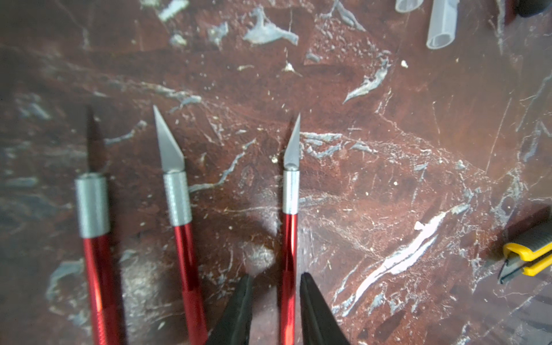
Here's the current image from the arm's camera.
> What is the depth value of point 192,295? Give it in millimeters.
84
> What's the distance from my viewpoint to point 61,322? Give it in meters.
0.074
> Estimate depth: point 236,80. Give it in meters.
0.086
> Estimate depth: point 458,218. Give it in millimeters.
150
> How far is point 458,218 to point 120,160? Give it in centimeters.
22.0
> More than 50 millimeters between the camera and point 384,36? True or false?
True
